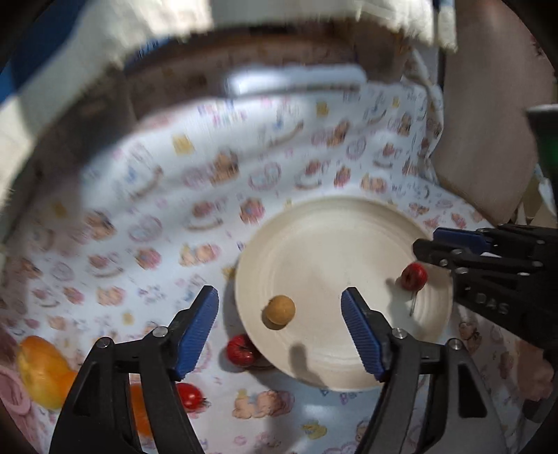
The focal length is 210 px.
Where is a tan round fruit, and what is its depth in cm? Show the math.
Location: (279, 311)
Endpoints: (268, 302), (293, 318)
Apparent span = √((293 − 268)² + (318 − 302)²) = 30 px
True span ≈ 2.4 cm
Distance = focal length × true span / apparent span = 210 × 2.4 / 30 = 16.8 cm
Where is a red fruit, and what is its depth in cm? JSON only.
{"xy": [414, 276], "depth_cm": 16.1}
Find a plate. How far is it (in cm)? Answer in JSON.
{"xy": [349, 244], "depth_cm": 21.3}
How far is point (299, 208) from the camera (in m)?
0.230
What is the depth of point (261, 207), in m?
0.246
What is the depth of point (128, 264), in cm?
19.5
